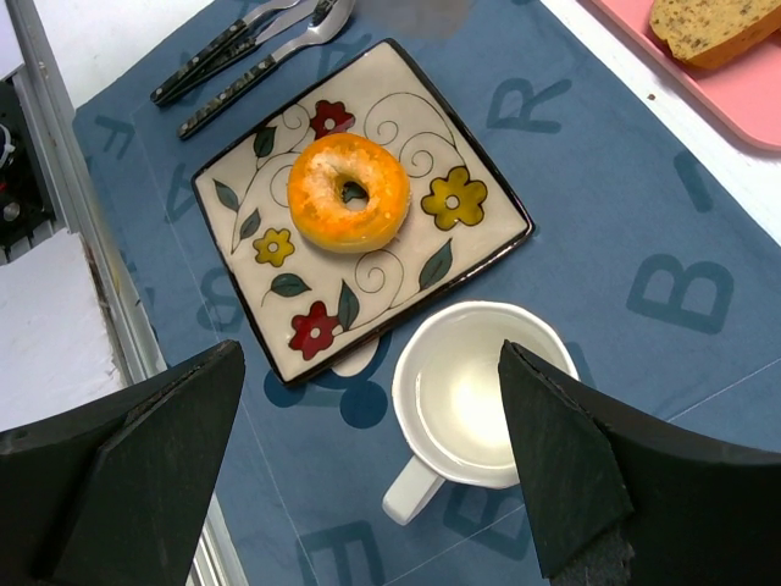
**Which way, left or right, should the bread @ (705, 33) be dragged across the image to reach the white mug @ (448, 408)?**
left

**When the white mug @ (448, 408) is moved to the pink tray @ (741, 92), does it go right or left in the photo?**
right

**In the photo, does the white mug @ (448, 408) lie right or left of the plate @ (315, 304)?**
right

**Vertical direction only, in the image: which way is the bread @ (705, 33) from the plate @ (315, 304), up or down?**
up

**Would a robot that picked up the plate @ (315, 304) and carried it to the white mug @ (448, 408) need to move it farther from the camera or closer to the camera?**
closer

